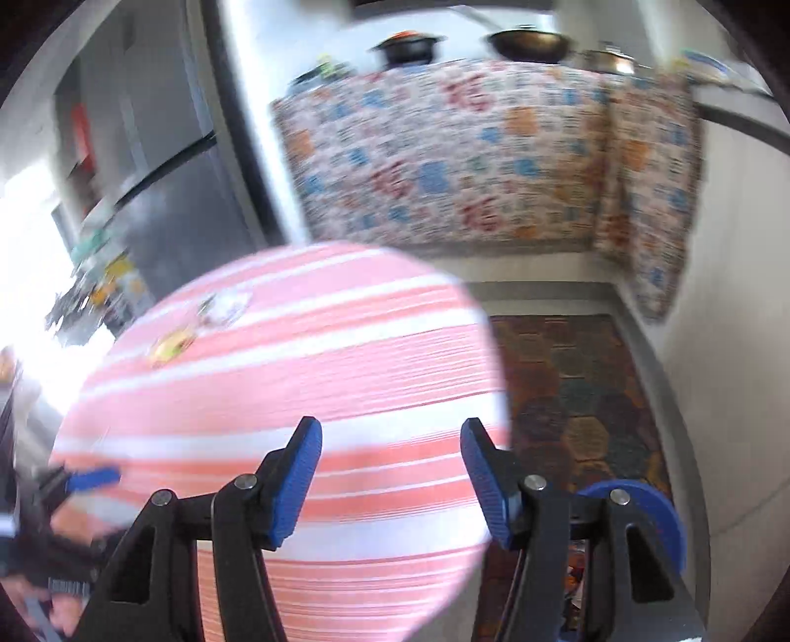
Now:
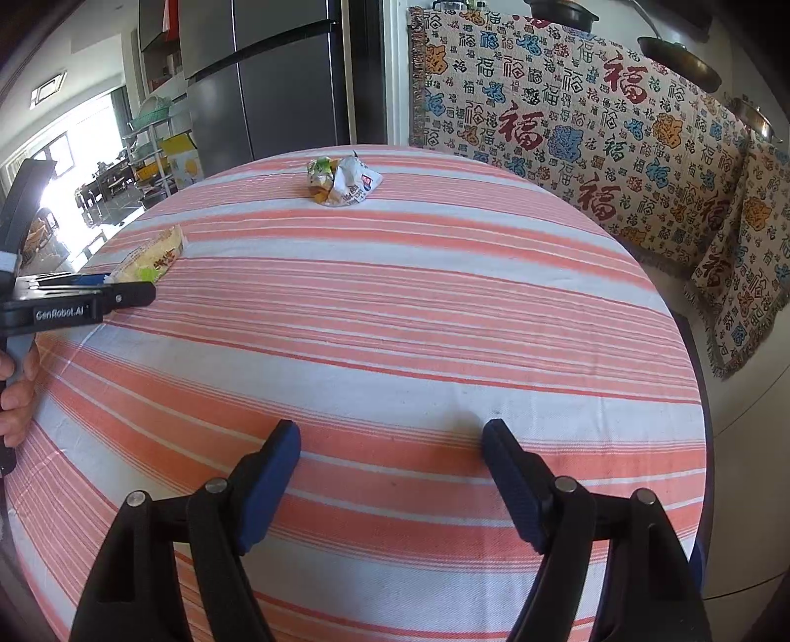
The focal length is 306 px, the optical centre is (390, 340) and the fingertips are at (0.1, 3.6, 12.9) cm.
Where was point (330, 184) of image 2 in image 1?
[209, 318]
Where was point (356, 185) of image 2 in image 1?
[231, 310]
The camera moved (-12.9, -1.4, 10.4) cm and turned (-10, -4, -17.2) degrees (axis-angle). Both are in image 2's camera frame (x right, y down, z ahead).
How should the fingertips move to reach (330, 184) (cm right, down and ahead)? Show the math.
In image 1: (209, 318)
Lens distortion: too large to triangulate
Depth ~ 22.3 cm
Right of the camera ~ -4.9 cm
Down from the camera ~ -12.7 cm
From the fingertips = (right, down, depth) - fingertips = (-4.9, -12.7, 22.3) - (0.1, 3.6, 12.9) = (-5.0, -16.3, 9.4) cm
Would the fingertips close on that exact spot? no
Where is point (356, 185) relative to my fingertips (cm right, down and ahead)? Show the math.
In image 1: (231, 310)
Lens distortion: too large to triangulate
Depth ~ 22.8 cm
Right of the camera ~ -2.8 cm
Down from the camera ~ -12.8 cm
From the fingertips = (right, down, depth) - fingertips = (-2.8, -12.8, 22.8) - (0.1, 3.6, 12.9) = (-2.9, -16.4, 9.9) cm
Would the fingertips close on that exact spot? no
